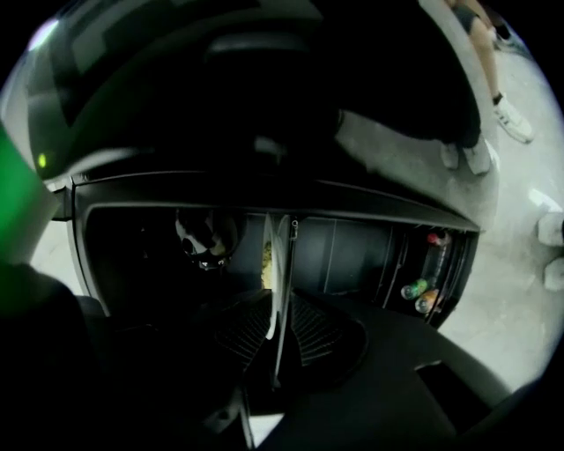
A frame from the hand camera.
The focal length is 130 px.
> Depth reading at the spot at (251, 322)? No need to be exact. Tell me briefly.
The camera sees the spot at (251, 322) at a depth of 0.08 m.
